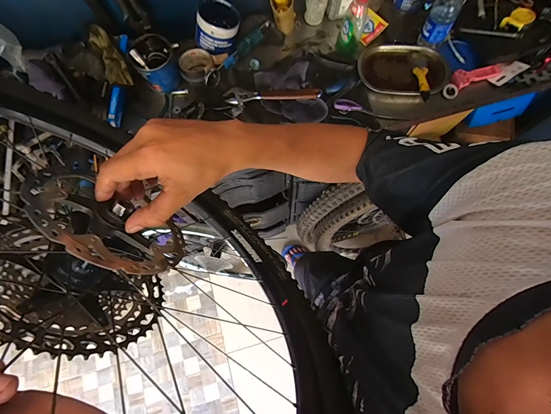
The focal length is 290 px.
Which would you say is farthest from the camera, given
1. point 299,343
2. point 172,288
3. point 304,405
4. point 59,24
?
point 172,288

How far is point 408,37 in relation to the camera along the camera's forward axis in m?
0.84

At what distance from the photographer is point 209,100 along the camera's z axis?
2.476 ft

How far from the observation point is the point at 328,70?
75.9 centimetres

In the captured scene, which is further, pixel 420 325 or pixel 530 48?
pixel 530 48

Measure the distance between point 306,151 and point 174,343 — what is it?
4.423 feet

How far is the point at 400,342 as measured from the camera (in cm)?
26.2

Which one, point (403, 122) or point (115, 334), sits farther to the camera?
point (403, 122)

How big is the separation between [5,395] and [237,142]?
250 millimetres

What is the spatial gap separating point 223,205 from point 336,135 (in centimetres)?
33.1

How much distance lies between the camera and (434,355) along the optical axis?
0.22 m

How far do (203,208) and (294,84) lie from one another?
1.235 feet

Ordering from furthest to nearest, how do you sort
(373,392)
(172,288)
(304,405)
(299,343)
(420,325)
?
(172,288) → (299,343) → (304,405) → (373,392) → (420,325)

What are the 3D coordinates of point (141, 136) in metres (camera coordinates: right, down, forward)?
(-0.123, -0.064, 0.268)

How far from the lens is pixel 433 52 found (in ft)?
2.50

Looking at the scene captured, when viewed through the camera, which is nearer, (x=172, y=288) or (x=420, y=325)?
(x=420, y=325)

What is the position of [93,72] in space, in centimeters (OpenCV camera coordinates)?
(-44.4, -32.7, 71.4)

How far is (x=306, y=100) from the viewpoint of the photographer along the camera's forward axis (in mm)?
715

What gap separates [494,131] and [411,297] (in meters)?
1.12

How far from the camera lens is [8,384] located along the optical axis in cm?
16.3

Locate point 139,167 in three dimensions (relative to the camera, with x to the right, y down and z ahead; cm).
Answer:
(-12.1, -3.5, 26.0)

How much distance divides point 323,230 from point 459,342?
821mm

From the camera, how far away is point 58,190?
0.898 ft
